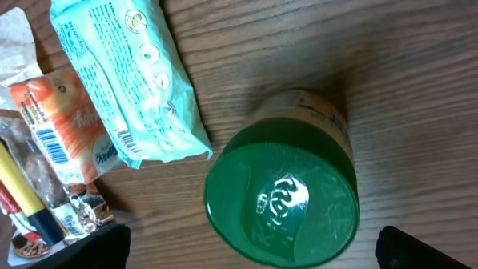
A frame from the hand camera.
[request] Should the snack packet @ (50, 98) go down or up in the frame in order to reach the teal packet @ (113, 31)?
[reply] up
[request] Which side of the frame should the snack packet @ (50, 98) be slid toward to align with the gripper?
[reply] right
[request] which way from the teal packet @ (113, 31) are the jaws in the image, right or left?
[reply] right
